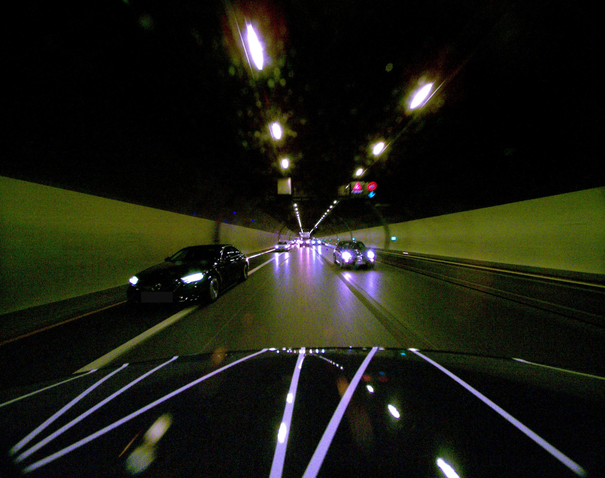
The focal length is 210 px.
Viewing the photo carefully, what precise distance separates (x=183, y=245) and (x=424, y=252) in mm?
17793

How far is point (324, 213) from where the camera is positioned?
169ft

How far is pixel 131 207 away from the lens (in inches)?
316

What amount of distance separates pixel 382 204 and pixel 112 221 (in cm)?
1915

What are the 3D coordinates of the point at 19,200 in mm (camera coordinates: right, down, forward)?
(-6615, -955, 4936)

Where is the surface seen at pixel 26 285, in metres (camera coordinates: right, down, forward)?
(-6.53, 1.05, 5.01)

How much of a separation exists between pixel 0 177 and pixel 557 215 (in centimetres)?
1699

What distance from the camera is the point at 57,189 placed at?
559 centimetres

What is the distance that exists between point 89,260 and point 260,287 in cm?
529

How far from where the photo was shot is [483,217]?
39.1 ft

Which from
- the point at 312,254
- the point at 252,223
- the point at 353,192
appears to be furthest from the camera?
the point at 252,223

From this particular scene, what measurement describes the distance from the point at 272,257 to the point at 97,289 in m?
14.1

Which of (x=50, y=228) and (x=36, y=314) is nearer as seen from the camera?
(x=36, y=314)

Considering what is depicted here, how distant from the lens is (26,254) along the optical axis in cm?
512

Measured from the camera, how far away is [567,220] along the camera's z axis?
26.7 ft

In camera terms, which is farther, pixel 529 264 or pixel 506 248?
pixel 506 248

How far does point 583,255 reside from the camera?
7.66 meters

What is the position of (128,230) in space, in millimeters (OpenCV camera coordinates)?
(-6653, -412, 8053)

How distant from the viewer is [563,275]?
7750 millimetres

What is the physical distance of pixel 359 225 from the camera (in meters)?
37.9

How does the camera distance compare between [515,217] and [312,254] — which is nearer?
[515,217]

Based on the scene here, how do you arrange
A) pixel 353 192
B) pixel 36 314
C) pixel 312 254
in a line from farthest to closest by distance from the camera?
1. pixel 312 254
2. pixel 353 192
3. pixel 36 314

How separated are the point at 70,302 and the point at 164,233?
192 inches
